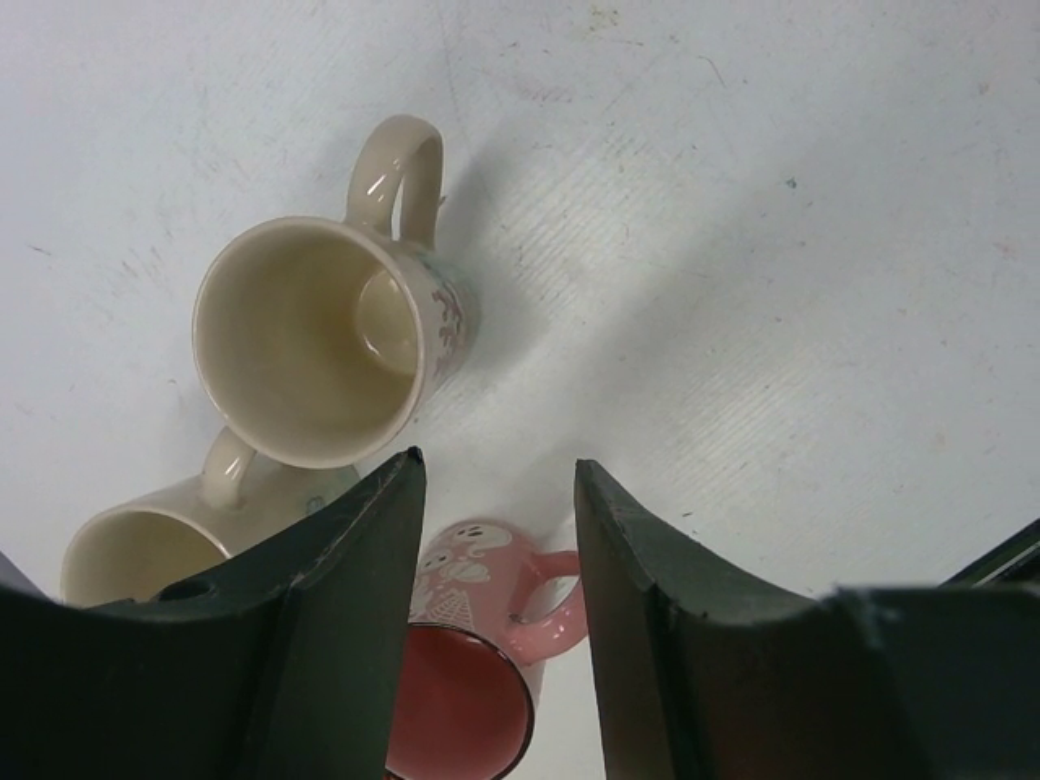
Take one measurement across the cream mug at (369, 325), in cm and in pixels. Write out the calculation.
Actual span: about 8.1 cm
Edge pixels: (285, 218), (427, 398)
Span in the image = sqrt((427 - 285)^2 + (398 - 218)^2) = 229 px
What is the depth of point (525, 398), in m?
0.36
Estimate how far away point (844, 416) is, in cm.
34.0
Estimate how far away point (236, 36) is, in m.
0.35
